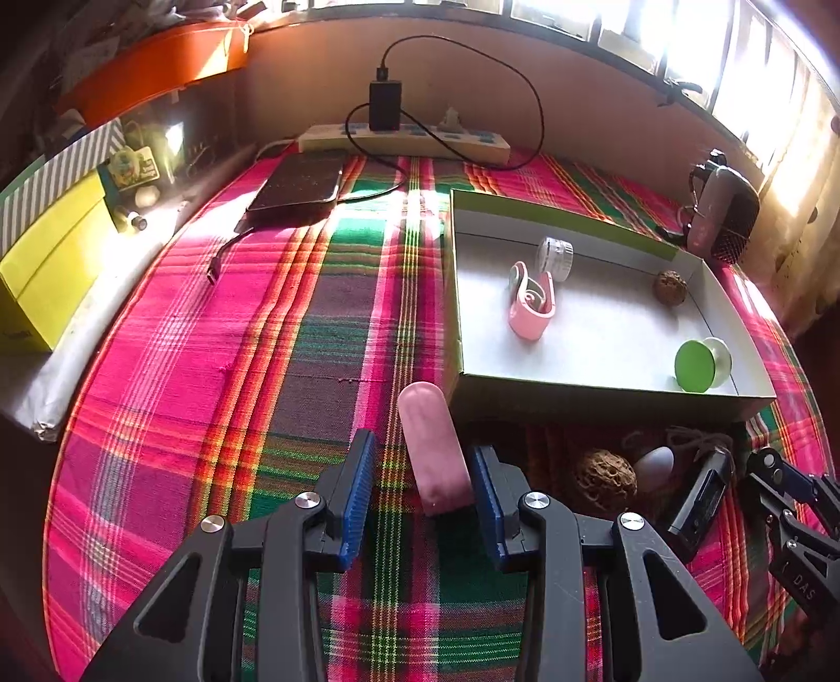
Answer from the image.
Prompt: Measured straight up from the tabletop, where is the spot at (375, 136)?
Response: It's 2.2 cm up.

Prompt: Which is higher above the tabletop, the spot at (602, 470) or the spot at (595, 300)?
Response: The spot at (602, 470) is higher.

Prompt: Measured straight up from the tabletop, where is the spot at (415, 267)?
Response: Its height is 0.0 cm.

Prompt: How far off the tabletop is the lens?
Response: It's 12.5 cm up.

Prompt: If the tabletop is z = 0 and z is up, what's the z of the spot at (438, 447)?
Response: It's 1.9 cm up.

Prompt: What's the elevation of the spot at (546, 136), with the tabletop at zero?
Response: It's 2.8 cm up.

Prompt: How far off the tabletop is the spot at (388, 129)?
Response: Its height is 2.5 cm.

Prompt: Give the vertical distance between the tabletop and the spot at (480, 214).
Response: It's 2.2 cm up.

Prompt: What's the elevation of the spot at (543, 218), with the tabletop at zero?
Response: Its height is 2.8 cm.

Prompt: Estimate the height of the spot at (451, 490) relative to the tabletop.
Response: Its height is 1.7 cm.

